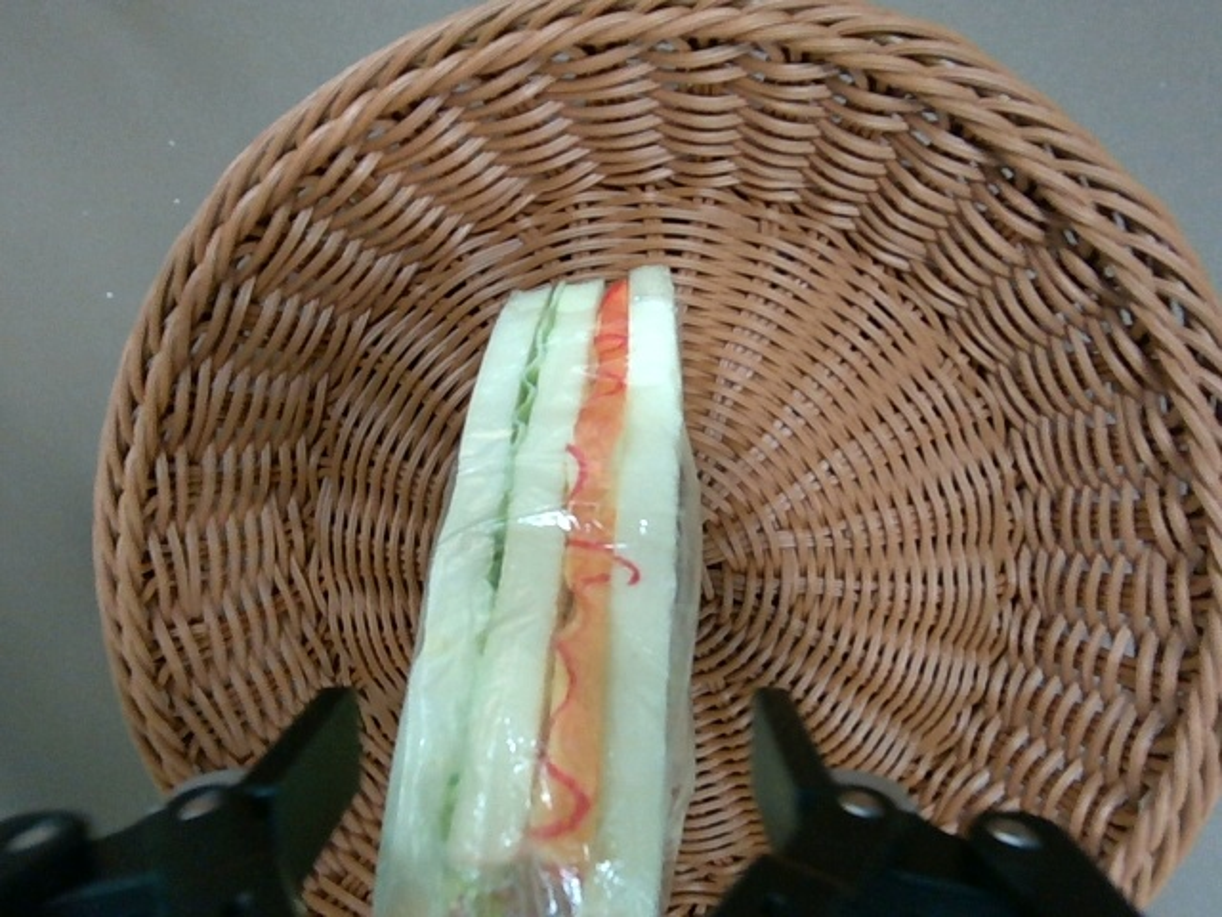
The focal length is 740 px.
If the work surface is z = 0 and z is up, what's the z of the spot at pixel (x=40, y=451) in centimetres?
0.0 cm
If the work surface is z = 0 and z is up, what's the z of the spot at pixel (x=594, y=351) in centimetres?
5.5 cm
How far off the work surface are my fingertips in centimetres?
8.1 cm
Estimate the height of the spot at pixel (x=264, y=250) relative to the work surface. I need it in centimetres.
4.7 cm
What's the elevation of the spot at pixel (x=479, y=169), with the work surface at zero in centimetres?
3.1 cm
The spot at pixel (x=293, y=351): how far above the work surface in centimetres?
2.8 cm
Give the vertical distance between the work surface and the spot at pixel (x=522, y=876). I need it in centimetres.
12.7 cm
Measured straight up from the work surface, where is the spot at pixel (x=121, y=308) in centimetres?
0.0 cm
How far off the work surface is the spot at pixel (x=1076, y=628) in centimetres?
3.0 cm
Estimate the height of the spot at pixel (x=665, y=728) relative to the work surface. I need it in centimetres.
10.8 cm
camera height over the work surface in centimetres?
23.3 cm
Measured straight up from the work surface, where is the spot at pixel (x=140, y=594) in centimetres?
5.1 cm
